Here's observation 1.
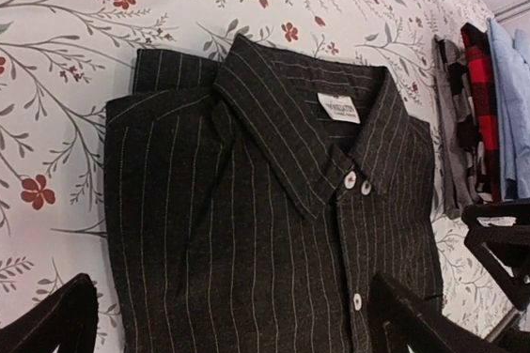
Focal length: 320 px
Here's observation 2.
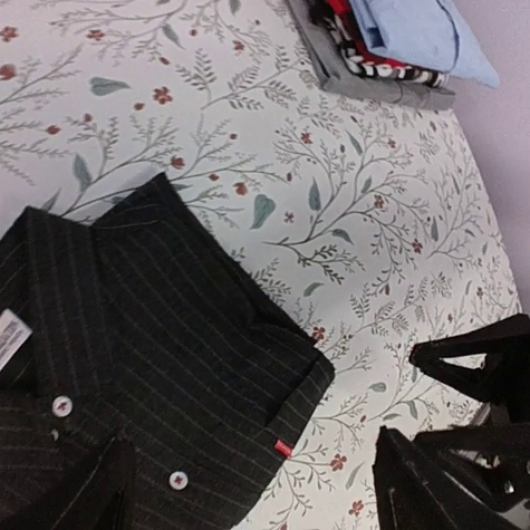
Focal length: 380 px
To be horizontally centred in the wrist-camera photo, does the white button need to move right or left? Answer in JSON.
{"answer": "right"}

